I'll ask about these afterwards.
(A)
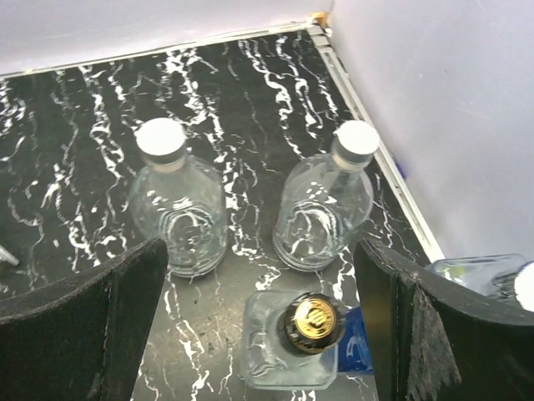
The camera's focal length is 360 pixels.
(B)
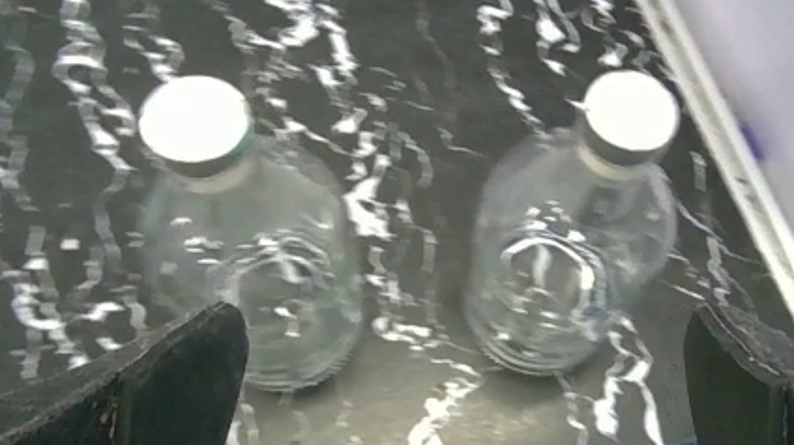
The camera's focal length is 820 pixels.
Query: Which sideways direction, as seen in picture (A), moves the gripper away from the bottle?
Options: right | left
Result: right
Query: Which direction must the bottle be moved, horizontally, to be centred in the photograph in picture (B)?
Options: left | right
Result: left
